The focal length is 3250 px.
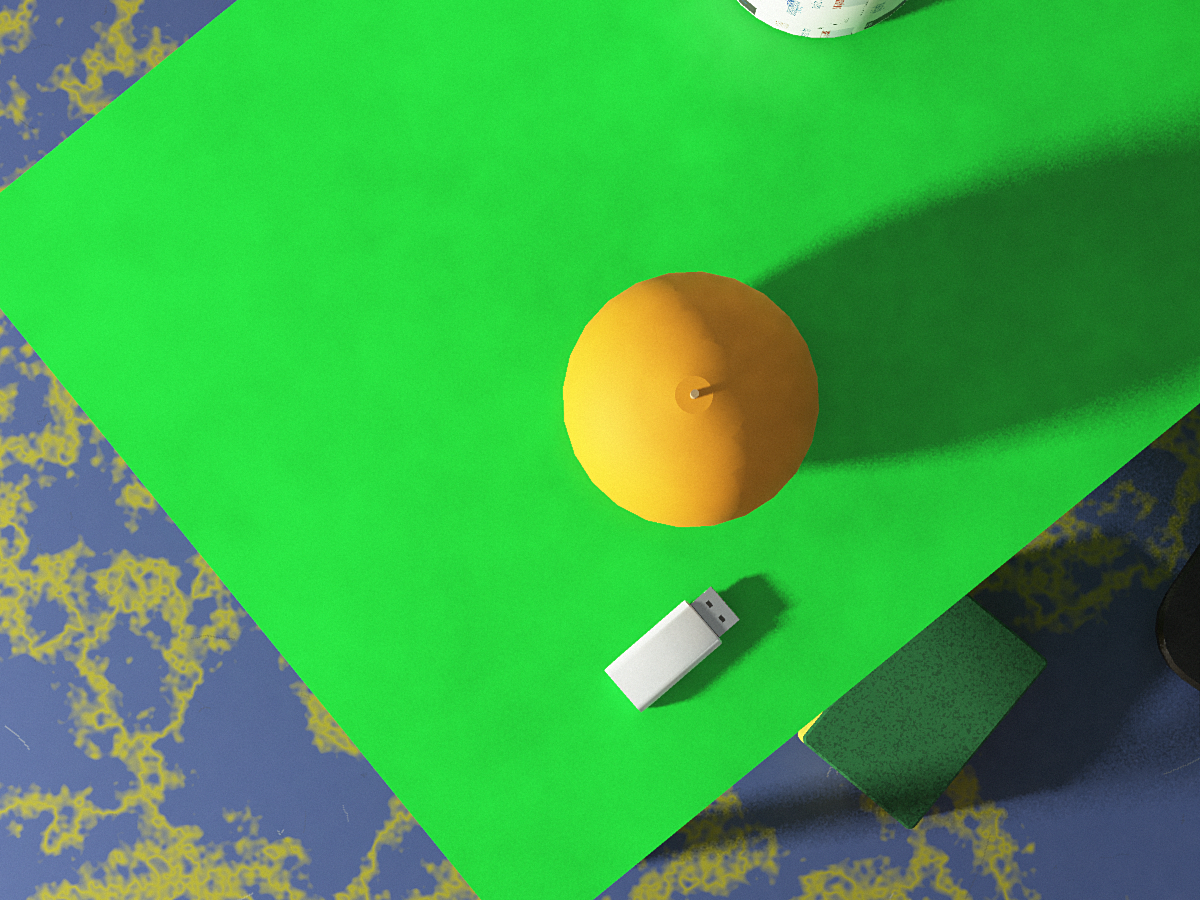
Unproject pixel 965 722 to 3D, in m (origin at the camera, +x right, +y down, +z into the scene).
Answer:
(0.147, 0.110, 1.309)

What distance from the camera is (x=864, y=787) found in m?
1.309

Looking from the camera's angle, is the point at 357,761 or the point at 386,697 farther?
the point at 357,761

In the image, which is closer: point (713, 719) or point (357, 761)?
point (713, 719)

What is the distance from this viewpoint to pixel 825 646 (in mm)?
1046

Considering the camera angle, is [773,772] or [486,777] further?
[773,772]

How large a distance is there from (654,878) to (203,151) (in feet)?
1.408

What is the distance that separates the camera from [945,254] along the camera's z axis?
105.0cm

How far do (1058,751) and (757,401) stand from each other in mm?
418

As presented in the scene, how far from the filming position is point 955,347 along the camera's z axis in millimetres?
1049

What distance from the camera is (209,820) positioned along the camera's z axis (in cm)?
134.5

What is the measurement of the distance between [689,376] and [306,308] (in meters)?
0.144

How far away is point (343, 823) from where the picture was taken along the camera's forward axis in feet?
4.414

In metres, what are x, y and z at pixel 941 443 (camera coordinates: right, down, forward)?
(0.110, -0.002, 1.048)

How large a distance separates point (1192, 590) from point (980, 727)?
0.109 m

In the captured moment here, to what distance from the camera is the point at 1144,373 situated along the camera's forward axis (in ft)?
3.440

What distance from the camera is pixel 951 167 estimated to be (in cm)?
105.0
